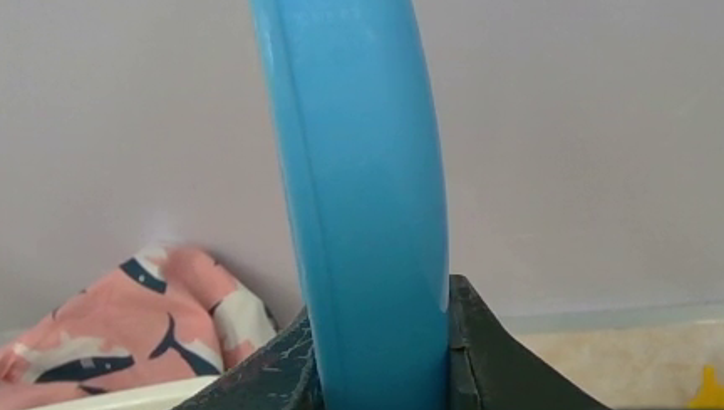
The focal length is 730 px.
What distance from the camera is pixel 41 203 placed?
69.0 centimetres

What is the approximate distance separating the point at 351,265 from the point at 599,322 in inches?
24.00

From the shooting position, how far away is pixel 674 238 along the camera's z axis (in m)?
0.604

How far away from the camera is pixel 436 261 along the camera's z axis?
9.6 cm

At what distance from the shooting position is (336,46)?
0.289 feet

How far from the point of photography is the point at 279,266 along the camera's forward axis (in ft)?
2.309

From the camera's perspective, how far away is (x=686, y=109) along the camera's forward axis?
1.699 ft

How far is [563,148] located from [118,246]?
1.412 feet

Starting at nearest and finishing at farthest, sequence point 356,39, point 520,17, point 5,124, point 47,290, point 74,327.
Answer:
point 356,39
point 520,17
point 5,124
point 74,327
point 47,290

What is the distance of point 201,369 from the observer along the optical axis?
652 mm

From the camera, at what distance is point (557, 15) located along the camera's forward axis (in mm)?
484

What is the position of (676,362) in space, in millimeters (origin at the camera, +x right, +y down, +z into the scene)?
(268, 134, 598)

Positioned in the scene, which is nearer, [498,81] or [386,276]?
[386,276]

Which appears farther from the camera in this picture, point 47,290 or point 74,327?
point 47,290

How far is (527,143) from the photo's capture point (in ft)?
1.838

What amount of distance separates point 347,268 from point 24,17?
54.4 centimetres

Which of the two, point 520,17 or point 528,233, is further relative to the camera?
point 528,233

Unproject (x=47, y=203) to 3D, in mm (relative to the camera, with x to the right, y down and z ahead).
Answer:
(-286, -2, 689)

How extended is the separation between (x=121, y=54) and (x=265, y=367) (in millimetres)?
516

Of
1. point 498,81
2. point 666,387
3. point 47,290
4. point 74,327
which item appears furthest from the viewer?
point 47,290

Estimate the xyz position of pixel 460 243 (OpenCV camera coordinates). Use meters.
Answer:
(0.089, 0.034, 0.645)

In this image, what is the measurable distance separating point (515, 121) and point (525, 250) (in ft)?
0.469

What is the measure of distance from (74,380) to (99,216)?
6.13 inches
